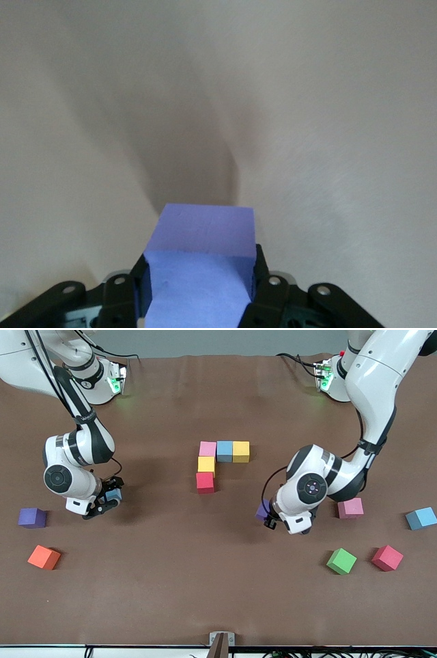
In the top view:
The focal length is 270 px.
The purple block near [205, 232]: more than 7 centimeters from the lens or not?
A: Yes
B: No
A
Point [362, 116] is how far from the camera?
A: 40.1 centimeters
B: 19.1 centimeters
B
How far away does point [413, 277] sit from the point where this was shot?
A: 118.3 centimeters
B: 39.3 centimeters
C: 22.7 centimeters
D: 68.2 centimeters
C
How far does the camera sit from point [339, 222]?
A: 9.9 centimeters
B: 21.8 centimeters
B
Find the real distance, not the image one, between the purple block near [205, 232] and point [362, 116].
A: 7.3 centimeters
B: 14.1 centimeters
B
is point [391, 37] nearer to camera compared to point [95, 74]
A: Yes
B: No
A
Find the depth of point [393, 189].
A: 36.0 centimeters
B: 20.5 centimeters
B
Could you estimate how far point [190, 168] is from the camera?
A: 21.6 centimeters
B: 14.0 centimeters
C: 9.1 centimeters
A
